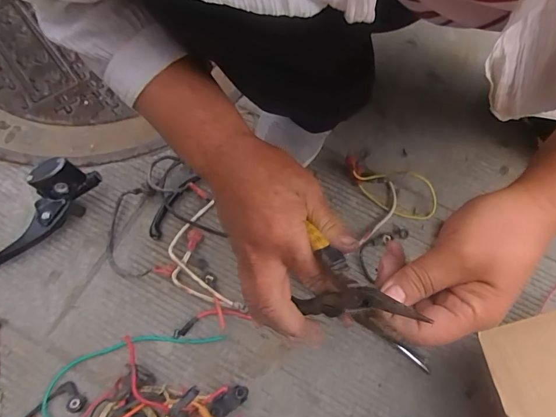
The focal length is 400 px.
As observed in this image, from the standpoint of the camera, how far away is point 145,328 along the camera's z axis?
0.502 m

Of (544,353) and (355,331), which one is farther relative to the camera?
(355,331)

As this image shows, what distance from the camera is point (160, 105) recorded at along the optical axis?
12.20 inches

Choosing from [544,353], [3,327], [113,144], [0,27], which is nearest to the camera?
[544,353]

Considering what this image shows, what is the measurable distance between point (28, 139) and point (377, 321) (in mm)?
603

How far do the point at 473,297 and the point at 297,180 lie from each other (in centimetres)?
14.0

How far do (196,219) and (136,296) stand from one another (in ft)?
0.391

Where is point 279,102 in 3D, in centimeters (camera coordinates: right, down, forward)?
(0.5, -13.9, 53.4)

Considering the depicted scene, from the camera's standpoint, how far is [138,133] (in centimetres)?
61.2

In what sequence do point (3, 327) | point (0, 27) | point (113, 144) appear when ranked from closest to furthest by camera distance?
point (3, 327) < point (113, 144) < point (0, 27)

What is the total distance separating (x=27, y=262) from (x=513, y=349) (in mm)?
578

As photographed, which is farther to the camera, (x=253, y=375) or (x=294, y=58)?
(x=294, y=58)

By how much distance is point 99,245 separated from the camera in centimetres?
55.0

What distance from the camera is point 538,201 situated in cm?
21.4

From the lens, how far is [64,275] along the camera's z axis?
0.538m

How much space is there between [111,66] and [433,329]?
29.3 cm

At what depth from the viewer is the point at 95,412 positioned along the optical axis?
46.3 centimetres

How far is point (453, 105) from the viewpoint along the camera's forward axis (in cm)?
59.8

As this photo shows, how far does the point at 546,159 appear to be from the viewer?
23.2cm

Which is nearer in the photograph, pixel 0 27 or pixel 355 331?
pixel 355 331

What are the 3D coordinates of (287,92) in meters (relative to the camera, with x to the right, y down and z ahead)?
(0.016, -0.152, 0.533)

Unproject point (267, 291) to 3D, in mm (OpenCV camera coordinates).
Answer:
(-5, 57, 273)

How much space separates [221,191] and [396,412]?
33.3cm
